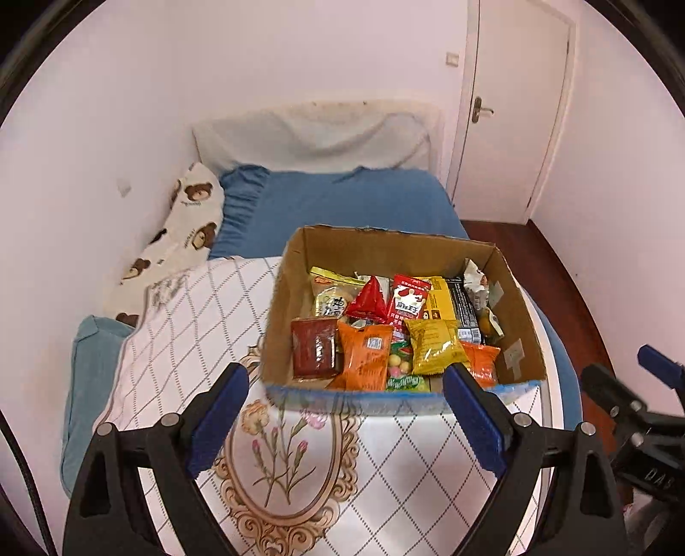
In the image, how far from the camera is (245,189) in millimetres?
1358

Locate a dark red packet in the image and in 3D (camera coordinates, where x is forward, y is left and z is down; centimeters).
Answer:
(315, 353), at (34.5, 3.8, 8.5)

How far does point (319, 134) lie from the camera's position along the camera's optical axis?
4.415ft

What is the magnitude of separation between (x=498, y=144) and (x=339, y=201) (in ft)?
4.118

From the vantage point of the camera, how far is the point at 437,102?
122.7cm

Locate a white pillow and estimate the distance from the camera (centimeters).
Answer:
(317, 132), 133.7 centimeters

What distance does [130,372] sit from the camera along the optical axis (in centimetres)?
35.9

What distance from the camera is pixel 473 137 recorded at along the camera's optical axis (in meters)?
1.389

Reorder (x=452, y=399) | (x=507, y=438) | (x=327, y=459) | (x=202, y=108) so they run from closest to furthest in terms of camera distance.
(x=507, y=438) < (x=452, y=399) < (x=327, y=459) < (x=202, y=108)

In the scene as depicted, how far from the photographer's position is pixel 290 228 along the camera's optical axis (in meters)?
1.154

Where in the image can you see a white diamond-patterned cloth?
(180, 342)

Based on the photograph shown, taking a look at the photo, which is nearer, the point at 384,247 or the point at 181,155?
the point at 384,247

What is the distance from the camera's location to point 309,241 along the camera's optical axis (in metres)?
0.408

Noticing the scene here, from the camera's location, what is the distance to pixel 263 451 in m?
0.298

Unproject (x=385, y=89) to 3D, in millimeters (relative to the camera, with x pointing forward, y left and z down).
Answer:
(1179, -244, -1160)

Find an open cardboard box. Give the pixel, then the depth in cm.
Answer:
(385,246), 40.9 cm

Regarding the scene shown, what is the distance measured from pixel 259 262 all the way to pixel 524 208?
7.429 ft

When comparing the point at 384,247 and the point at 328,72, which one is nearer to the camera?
the point at 384,247

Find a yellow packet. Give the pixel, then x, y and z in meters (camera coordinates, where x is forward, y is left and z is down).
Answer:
(435,346), at (0.313, -0.115, 0.071)

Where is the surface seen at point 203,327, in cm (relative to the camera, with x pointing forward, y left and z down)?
(40.8, 24.3, 6.5)

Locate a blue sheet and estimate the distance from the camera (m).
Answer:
(343, 201), 1.269 m

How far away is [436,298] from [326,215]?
0.912 m

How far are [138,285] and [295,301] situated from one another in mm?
878
